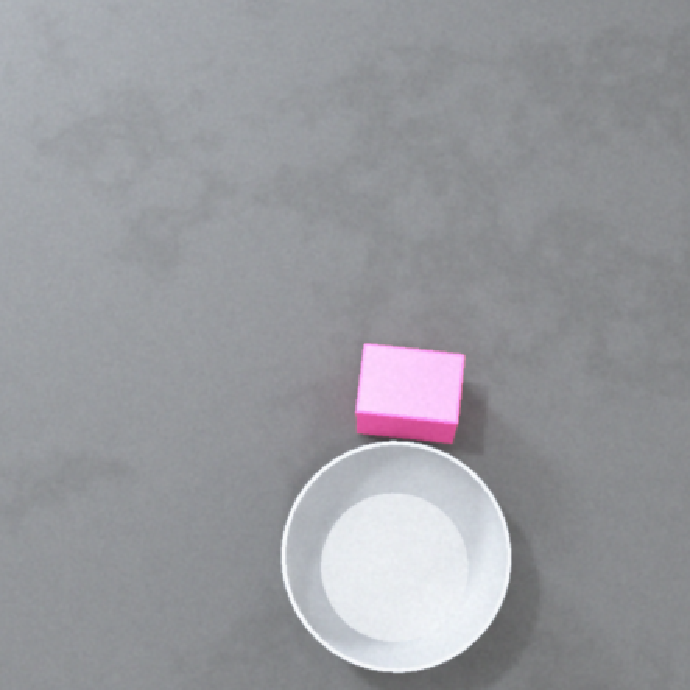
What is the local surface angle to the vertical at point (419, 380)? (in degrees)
90
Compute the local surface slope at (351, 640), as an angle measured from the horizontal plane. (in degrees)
60
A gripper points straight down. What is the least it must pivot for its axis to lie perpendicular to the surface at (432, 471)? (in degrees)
68
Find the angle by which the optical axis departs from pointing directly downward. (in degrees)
19
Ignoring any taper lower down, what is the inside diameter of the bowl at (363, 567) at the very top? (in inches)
4
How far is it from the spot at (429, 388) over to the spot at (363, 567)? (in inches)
4
